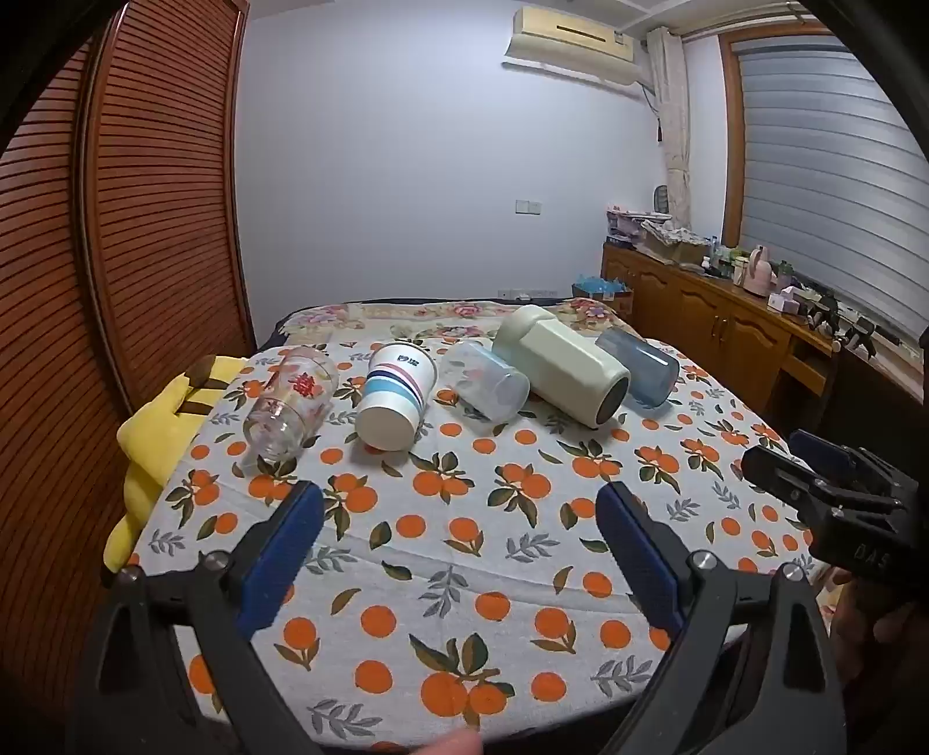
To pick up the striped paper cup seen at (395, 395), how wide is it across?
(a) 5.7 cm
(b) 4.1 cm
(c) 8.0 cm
(a) 5.7 cm
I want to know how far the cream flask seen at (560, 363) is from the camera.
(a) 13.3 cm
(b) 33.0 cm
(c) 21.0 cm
(b) 33.0 cm
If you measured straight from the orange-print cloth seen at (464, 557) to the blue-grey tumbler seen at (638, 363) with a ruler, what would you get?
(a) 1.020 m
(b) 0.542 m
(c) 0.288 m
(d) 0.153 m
(c) 0.288 m
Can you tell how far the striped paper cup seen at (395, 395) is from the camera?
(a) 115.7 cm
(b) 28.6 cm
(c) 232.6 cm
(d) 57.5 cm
(b) 28.6 cm
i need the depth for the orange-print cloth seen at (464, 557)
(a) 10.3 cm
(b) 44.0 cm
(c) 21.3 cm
(c) 21.3 cm
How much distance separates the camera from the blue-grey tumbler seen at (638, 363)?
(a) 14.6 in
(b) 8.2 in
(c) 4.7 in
(a) 14.6 in
